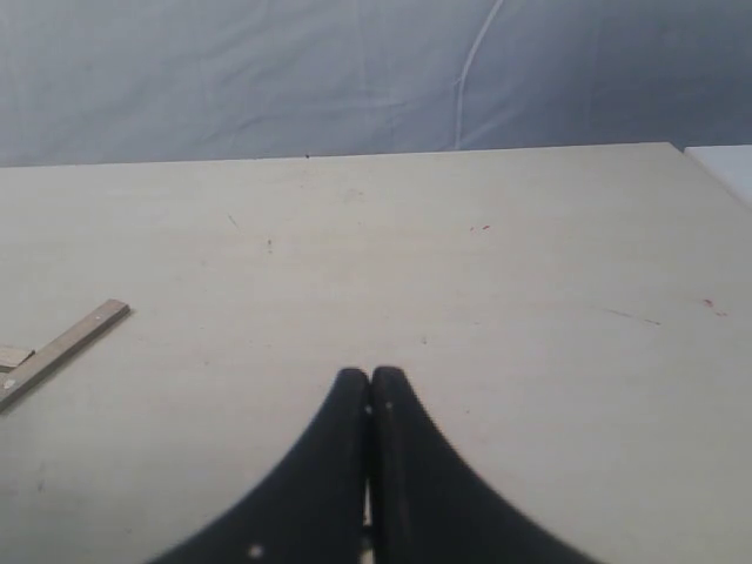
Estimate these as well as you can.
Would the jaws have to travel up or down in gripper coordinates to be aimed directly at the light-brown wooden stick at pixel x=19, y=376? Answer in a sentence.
The gripper should go down.
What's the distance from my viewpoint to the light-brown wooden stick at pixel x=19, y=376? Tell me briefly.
Roughly 37.1 cm.
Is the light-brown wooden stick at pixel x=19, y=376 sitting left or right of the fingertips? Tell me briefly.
My answer: left.
